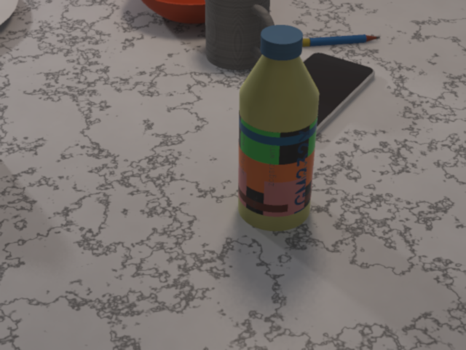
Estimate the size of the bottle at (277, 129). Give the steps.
True size ≈ 16.4 cm
Endpoints: (273, 231), (282, 24)
Apparent size = sqrt((282 - 273)^2 + (231 - 24)^2) = 207 px
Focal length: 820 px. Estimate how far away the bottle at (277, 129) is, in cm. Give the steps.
Distance from the camera = focal length * true size / apparent size = 820 * 16.4 / 207 = 65.0 cm
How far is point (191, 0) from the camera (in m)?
0.99
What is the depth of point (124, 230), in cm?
65.1
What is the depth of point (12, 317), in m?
0.58
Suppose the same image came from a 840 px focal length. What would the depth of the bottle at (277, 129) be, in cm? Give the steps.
Distance from the camera = focal length * true size / apparent size = 840 * 16.4 / 207 = 66.6 cm
